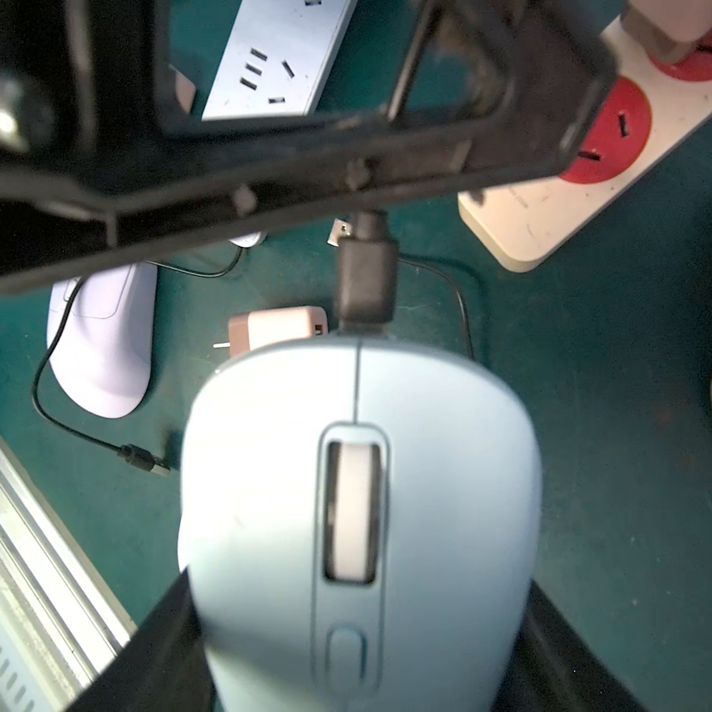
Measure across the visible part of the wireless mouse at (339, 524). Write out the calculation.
Real size ≈ 6.1 cm
Endpoints: (181, 524), (538, 524)
Apparent size = 538 − 181 = 357 px
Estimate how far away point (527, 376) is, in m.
0.180
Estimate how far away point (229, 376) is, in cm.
6.6
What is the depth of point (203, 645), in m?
0.075
